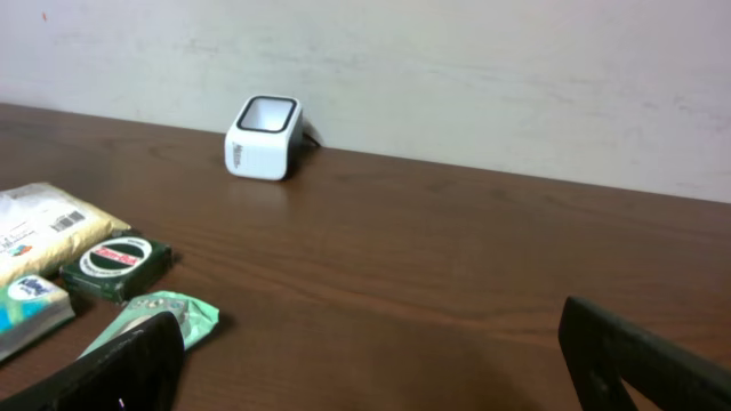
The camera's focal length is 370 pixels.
How far must I translate sideways so my jaws align with the mint packet near (197,314) (cm)? Digits only. Positive means right. -12.6
Report fingertip-to-small barcode range. (in cm) Digits only. 37.4
